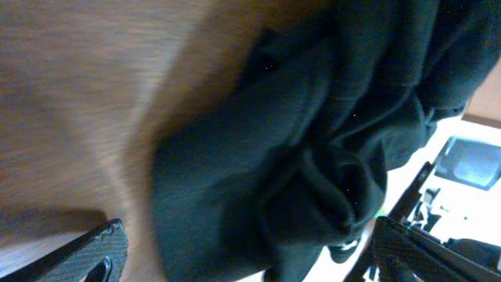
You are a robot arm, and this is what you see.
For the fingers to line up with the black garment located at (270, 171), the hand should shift 1 centimeter to the right.
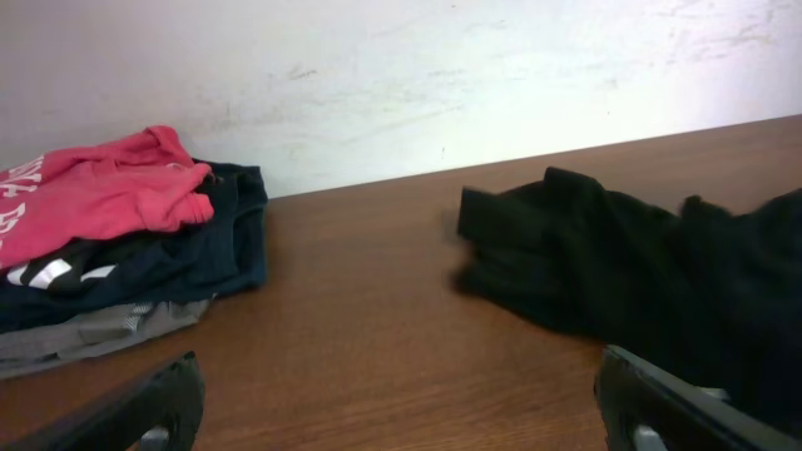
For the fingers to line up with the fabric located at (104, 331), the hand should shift 26 centimeters to the left.
